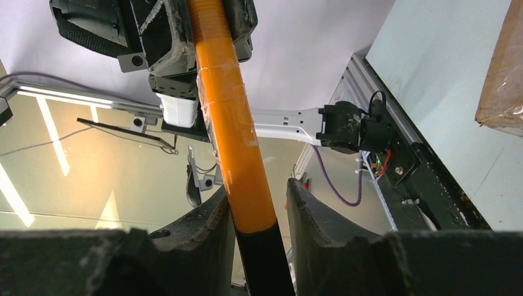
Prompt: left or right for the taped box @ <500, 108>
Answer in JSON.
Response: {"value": "right"}

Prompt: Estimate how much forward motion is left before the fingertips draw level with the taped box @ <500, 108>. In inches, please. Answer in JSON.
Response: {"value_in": 1.8}

